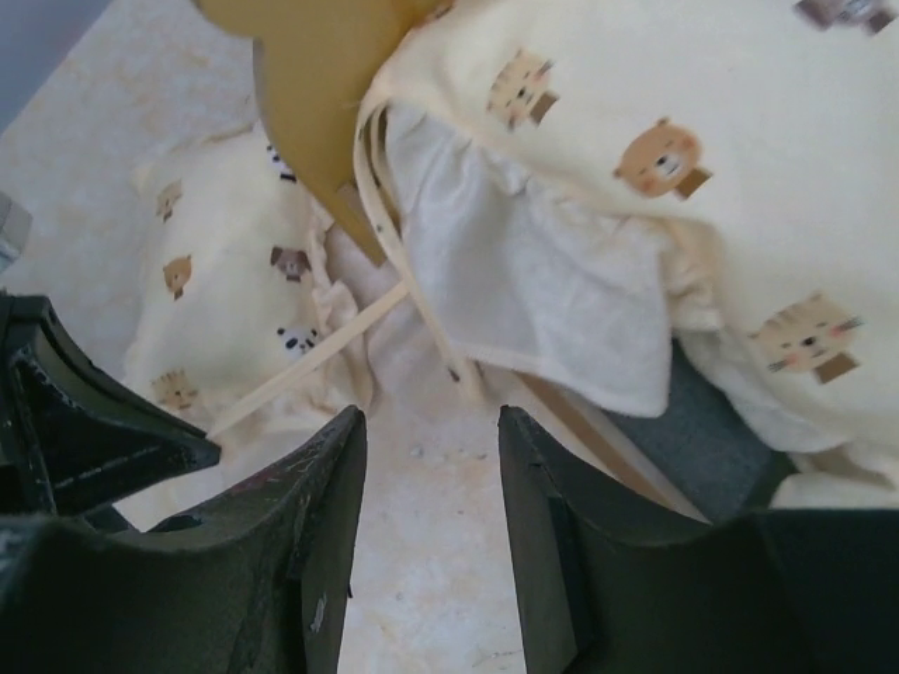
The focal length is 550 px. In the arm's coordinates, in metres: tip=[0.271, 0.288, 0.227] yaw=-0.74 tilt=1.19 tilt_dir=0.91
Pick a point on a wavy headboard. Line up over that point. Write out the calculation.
Wavy headboard: at (323, 49)
Going straight down, the gripper lands at: (504, 472)
Gap right in the picture ~ -0.058 m
Gap up in the picture ~ 0.169 m
Picture right, in the arm's axes = (cos(yaw), sin(yaw)) = (cos(-0.74), sin(-0.74)) = (0.738, -0.674)
Picture up, in the arm's axes = (-sin(yaw), cos(yaw)) = (0.674, 0.738)
Move = gap right * picture right + gap up * picture up = -0.058 * (0.738, -0.674) + 0.169 * (0.674, 0.738) = (0.071, 0.164) m
New position = tip + move = (0.271, 0.288) + (0.071, 0.164) = (0.342, 0.452) m
Distance to move = sqrt(0.071**2 + 0.164**2) = 0.179 m
Lined up already (within 0.02 m)? 0.179 >= 0.02, so no
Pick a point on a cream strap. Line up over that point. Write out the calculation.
Cream strap: at (367, 157)
Going straight down, the gripper lands at: (504, 472)
Gap right in the picture ~ -0.058 m
Gap up in the picture ~ 0.157 m
Picture right, in the arm's axes = (cos(yaw), sin(yaw)) = (cos(-0.74), sin(-0.74)) = (0.738, -0.674)
Picture up, in the arm's axes = (-sin(yaw), cos(yaw)) = (0.674, 0.738)
Move = gap right * picture right + gap up * picture up = -0.058 * (0.738, -0.674) + 0.157 * (0.674, 0.738) = (0.063, 0.155) m
New position = tip + move = (0.271, 0.288) + (0.063, 0.155) = (0.334, 0.443) m
Distance to move = sqrt(0.063**2 + 0.155**2) = 0.167 m
Lined up already (within 0.02 m)? 0.167 >= 0.02, so no
